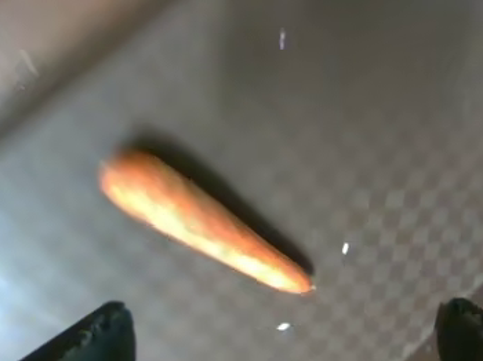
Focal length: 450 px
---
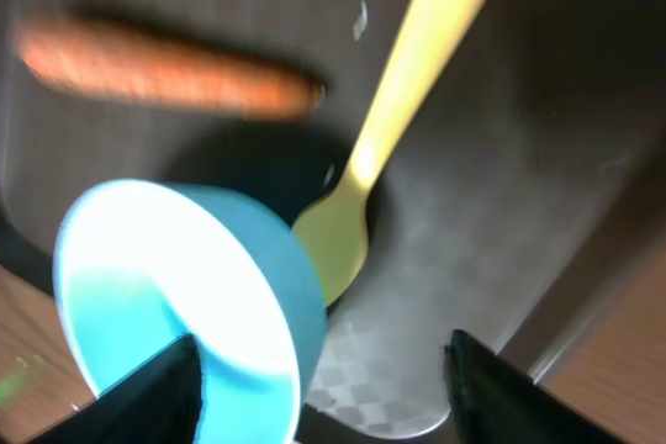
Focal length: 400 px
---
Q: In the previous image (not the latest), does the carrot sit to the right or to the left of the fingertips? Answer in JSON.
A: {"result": "left"}
